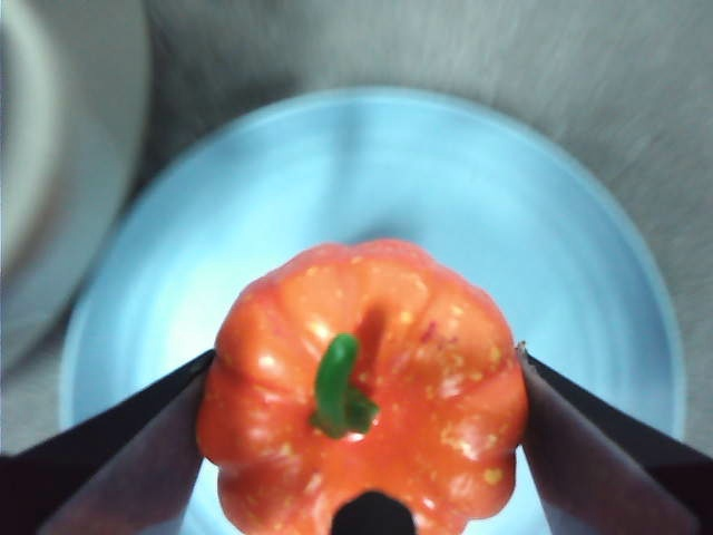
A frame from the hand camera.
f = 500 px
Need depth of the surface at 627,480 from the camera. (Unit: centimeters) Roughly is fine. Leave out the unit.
8
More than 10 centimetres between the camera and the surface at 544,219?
Yes
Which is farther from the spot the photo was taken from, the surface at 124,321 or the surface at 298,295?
surface at 124,321
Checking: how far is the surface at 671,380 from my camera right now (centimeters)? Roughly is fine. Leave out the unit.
17
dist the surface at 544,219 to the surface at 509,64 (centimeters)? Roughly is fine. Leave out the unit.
7
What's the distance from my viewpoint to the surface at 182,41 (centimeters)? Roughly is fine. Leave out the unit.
19
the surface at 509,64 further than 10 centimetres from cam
Yes
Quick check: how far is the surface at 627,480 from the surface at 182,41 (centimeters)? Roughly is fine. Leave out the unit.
20
